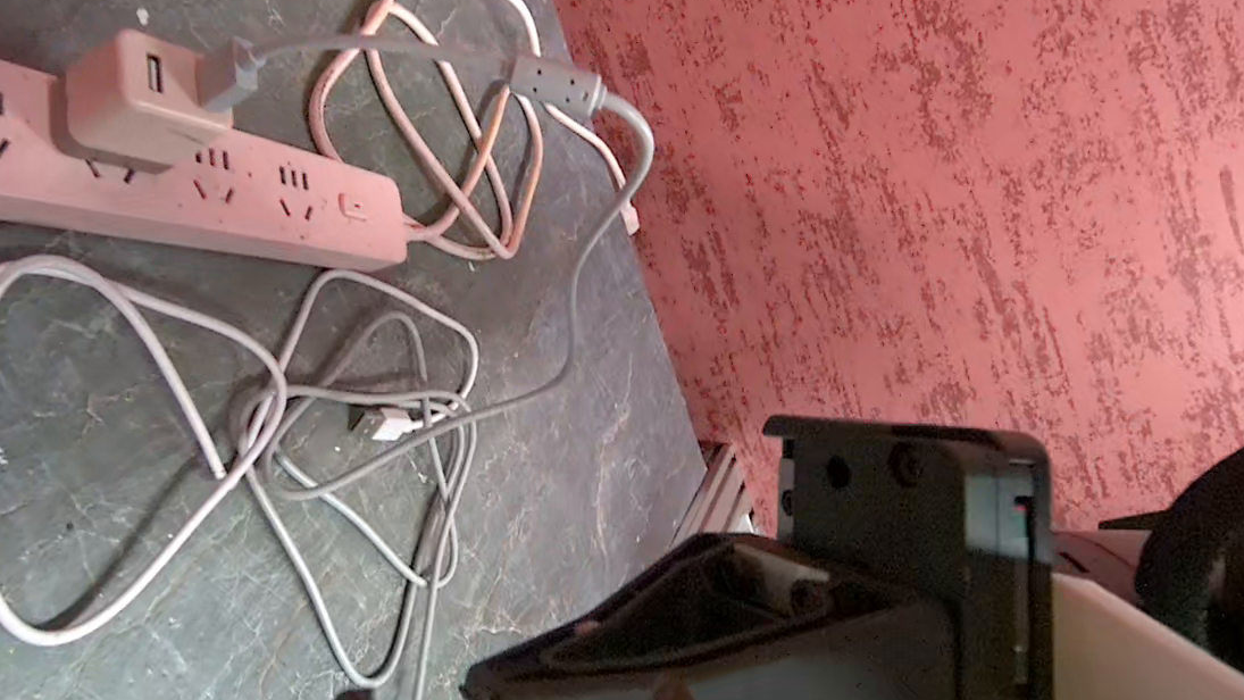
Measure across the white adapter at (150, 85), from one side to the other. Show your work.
True size ~ 4.2 cm
Opposite edges: (135, 165), (160, 40)
Apparent size = sqrt((160 - 135)**2 + (165 - 40)**2) = 127 px
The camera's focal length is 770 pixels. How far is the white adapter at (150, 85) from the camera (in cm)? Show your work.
Distance = focal length * true size / apparent size = 770 * 4.2 / 127 = 25.5 cm
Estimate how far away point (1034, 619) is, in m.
0.14
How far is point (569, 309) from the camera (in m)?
0.59
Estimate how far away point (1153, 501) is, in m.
0.66
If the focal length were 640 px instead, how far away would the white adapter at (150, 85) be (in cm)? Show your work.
Distance = focal length * true size / apparent size = 640 * 4.2 / 127 = 21.2 cm
